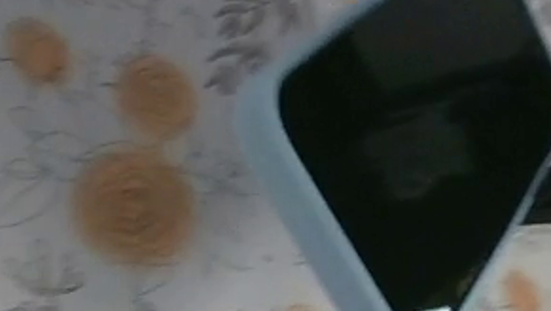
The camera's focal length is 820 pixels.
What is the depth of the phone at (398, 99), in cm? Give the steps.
True size ≈ 7.2 cm
Endpoints: (346, 12), (493, 258)
Size in pixels = √((493 − 346)² + (258 − 12)²) = 287 px
Depth = focal length × true size ÷ size in pixels = 820 × 7.2 ÷ 287 = 20.6 cm
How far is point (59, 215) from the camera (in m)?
0.240
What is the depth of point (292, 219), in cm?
17.2
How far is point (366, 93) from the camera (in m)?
0.189
